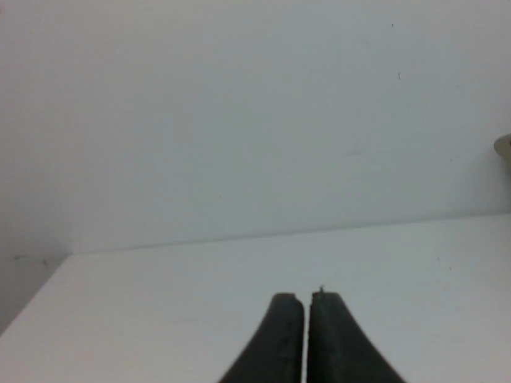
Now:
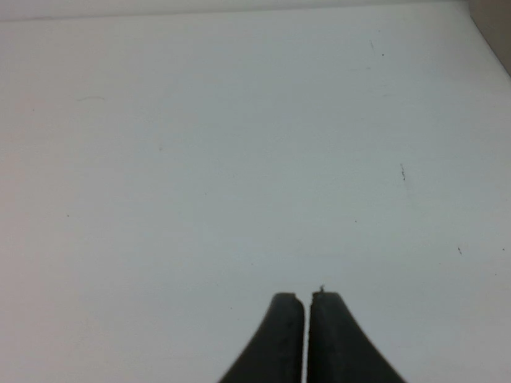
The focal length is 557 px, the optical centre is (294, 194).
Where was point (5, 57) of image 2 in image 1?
[114, 286]
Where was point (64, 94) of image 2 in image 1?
[164, 319]
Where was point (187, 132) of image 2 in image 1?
hidden
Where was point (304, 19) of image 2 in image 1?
[373, 236]
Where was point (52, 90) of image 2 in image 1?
[154, 315]
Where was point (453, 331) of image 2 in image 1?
out of view
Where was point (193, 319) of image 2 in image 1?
out of view
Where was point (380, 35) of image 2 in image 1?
[445, 249]
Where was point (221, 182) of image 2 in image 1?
out of view
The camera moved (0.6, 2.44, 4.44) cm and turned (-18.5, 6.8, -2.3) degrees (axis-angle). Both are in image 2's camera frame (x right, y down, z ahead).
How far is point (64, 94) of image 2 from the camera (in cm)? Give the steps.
In image 1: (164, 319)
Lens distortion: small
With the camera's turn undone = (164, 319) rotated by (18.5, -6.8, 2.3) degrees = (93, 131)
Disparity in y = 131 − 94 = 37 px
Pixels from centre = 131 − 194 = -63 px
Depth = (focal length × move down − pixels from centre × move ahead) ÷ disparity = (557 × 2.44 − (-63) × 4.44) ÷ 37 = (1359.08 − (-279.72)) ÷ 37 = 1638.8 ÷ 37 = 44.3 cm
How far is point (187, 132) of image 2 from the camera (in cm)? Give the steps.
In image 1: hidden, so can't triangulate
Estimated depth ≈ 40.6 cm
